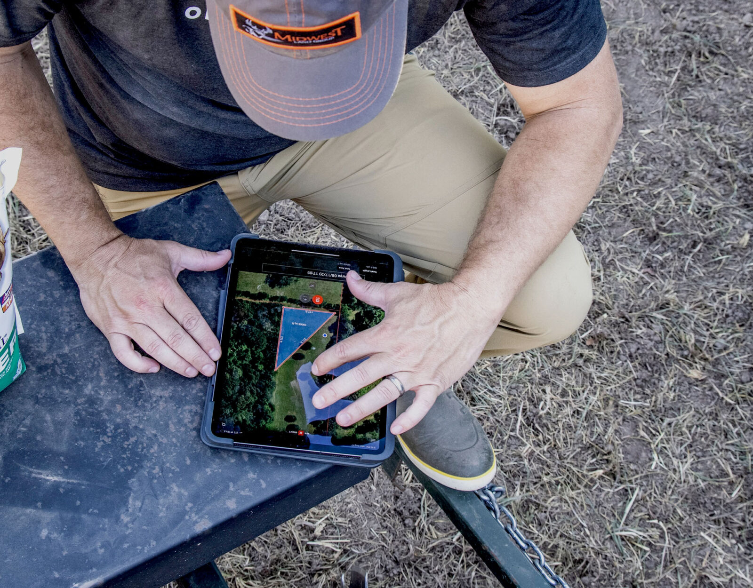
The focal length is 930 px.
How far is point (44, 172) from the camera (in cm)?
96.8
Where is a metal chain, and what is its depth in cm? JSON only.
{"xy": [517, 534], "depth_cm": 106.9}
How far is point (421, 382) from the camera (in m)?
0.971
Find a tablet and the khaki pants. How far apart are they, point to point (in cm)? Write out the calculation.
Tablet: at (287, 347), depth ≈ 96.7 cm
Khaki pants: at (409, 202), depth ≈ 114.5 cm
Difference in the image plane ≈ 21.6 cm
Depth difference = 114.5 − 96.7 = 17.8 cm
Straight-line distance = √(difference in the image plane² + depth difference²) = √(21.6² + 17.8²) = 28.0 cm
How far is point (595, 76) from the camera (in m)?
1.063
